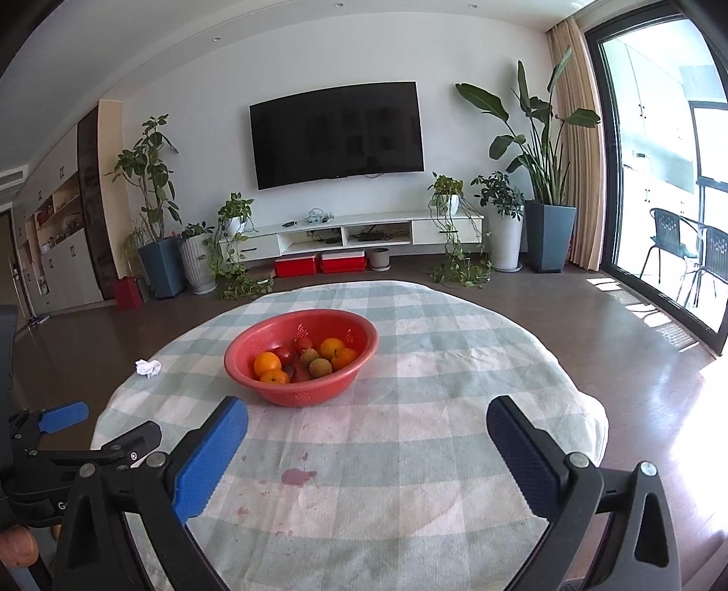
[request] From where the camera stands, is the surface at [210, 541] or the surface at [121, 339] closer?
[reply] The surface at [210, 541].
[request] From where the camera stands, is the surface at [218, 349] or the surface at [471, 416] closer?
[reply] The surface at [471, 416].
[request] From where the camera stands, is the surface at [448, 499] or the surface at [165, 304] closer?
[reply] The surface at [448, 499].
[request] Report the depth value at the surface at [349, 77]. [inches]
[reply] Approx. 74.5 inches.
